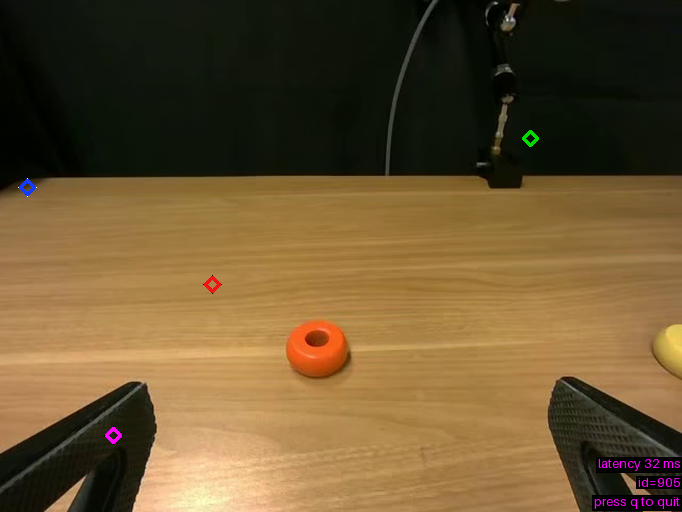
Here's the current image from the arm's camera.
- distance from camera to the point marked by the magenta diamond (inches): 2.7
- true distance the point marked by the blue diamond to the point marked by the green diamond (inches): 30.6
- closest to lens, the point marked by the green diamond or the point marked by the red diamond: point marked by the red diamond
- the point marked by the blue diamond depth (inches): 22.0
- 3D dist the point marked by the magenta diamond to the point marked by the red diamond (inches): 12.7
